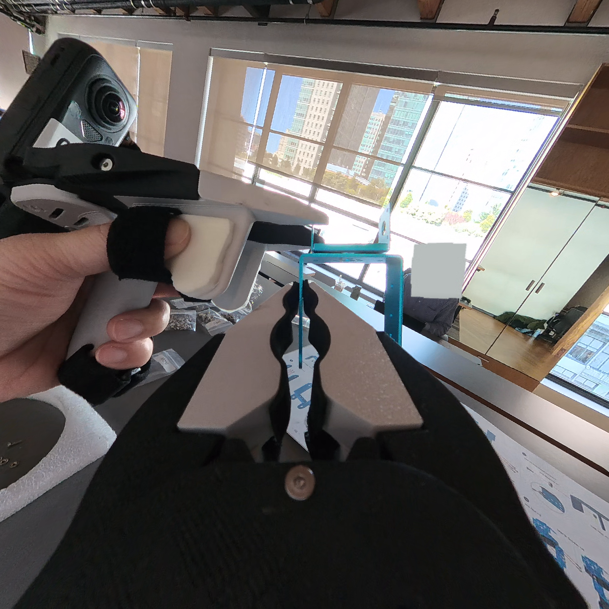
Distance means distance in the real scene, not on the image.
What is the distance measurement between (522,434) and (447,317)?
1800 mm

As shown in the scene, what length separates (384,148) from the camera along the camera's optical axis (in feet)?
10.772

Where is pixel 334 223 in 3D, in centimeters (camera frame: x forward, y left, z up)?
(387.3, -45.4, 123.3)

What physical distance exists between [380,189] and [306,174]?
118.2 cm

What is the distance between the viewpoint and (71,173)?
0.343 ft

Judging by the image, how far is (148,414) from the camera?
67 mm

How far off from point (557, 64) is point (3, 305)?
12.206ft

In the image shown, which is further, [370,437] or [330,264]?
[330,264]

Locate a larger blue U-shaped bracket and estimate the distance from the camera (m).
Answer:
[395, 296], 0.140 m

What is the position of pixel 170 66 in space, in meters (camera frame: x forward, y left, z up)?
(4.604, 2.420, 4.289)

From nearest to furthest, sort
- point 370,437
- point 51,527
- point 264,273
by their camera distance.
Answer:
point 370,437, point 51,527, point 264,273

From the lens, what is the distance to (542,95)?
7.546 ft

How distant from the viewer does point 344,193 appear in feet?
12.100

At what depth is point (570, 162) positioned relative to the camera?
7.350 feet

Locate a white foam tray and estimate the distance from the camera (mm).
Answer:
(75, 445), 187 mm

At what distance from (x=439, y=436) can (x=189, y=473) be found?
57mm

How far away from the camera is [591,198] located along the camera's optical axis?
202.0 cm

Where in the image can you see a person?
(431, 313)

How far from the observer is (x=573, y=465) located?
1.201ft

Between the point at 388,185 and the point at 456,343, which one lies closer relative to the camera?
the point at 456,343
